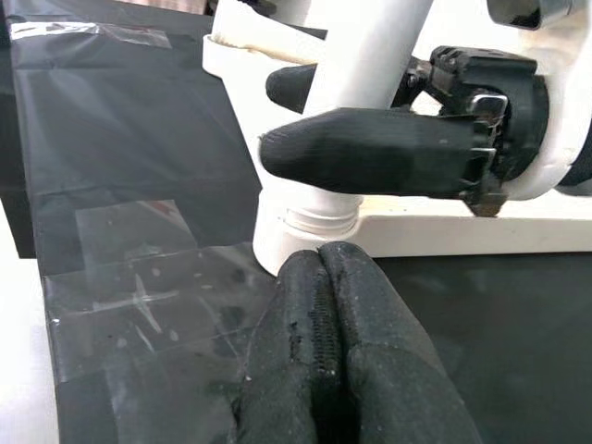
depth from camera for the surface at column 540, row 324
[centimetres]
22.4 centimetres
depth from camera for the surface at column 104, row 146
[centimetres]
26.1 centimetres
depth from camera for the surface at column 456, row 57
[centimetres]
13.5 centimetres
